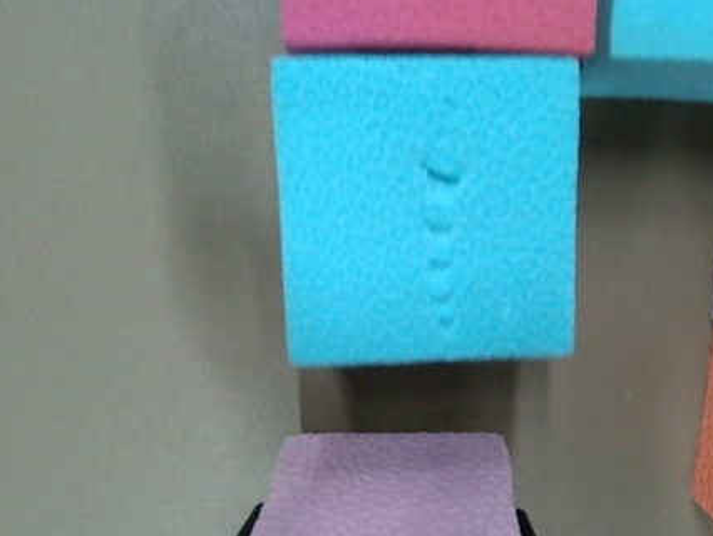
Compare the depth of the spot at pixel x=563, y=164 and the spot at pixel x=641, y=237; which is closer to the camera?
The spot at pixel x=563, y=164.
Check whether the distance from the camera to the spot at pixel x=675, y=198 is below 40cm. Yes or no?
Yes.
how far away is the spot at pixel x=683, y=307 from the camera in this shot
Approximately 18.7cm.
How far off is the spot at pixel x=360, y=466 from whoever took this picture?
Approximately 15.2cm.
